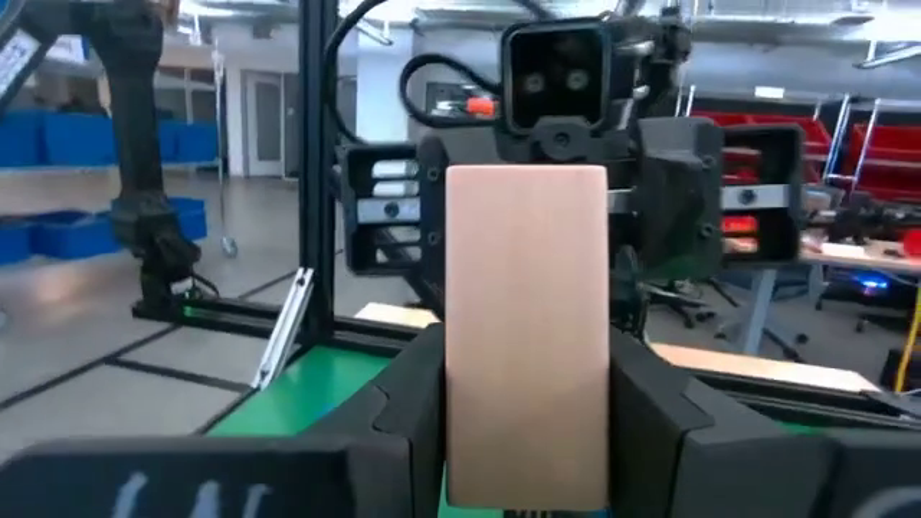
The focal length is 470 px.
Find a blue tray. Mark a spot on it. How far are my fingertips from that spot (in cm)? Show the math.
Where the fingertips would meet: at (507, 339), depth ~ 10.9 cm
Blue tray: at (15, 229), depth ~ 257.3 cm
Forward = object depth - fingertip depth = 257.3 - 10.9 = 246.4 cm
Right of the fingertips ~ -250.9 cm
Down from the fingertips ~ -19.2 cm
Straight-line distance = sqrt(forward**2 + right**2 + down**2) = sqrt(246.4**2 + (-250.9)**2 + (-19.2)**2) = 352.2 cm
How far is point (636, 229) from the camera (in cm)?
16.8
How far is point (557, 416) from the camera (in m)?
0.081
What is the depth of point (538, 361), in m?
0.081
